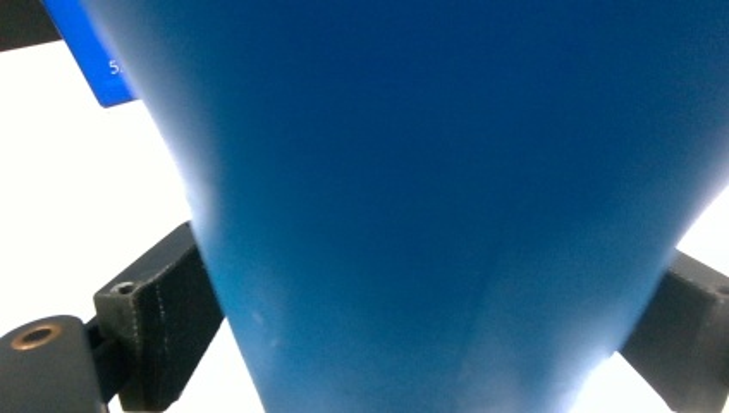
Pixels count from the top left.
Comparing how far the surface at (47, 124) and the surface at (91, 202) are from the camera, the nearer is the surface at (91, 202).
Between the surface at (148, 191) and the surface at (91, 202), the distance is 3.2 centimetres.
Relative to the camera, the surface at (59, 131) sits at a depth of 28.3 centimetres.
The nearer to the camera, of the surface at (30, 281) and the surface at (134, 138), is the surface at (30, 281).
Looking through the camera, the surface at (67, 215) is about 21.4 centimetres away.
